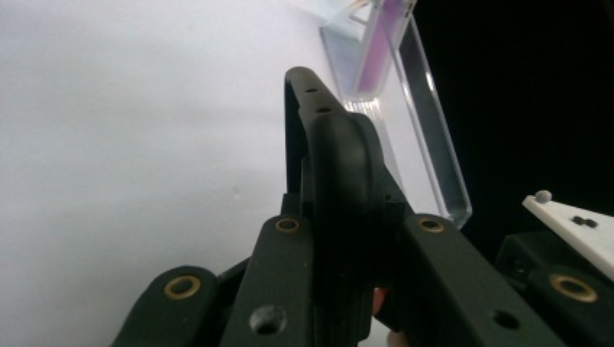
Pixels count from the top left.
[INFO] the surface at (x=268, y=156) distance to camera (cm): 24.6
[INFO] depth at the surface at (x=448, y=258) (cm): 6.5
[INFO] camera range to the surface at (x=317, y=224) (cm): 7.8
[INFO] depth at the surface at (x=152, y=172) (cm): 17.5
[INFO] the surface at (x=435, y=246) distance from lens (cm): 6.8
[INFO] camera-to-surface at (x=284, y=269) distance (cm): 6.2
[INFO] the surface at (x=148, y=162) range from camera (cm): 17.5
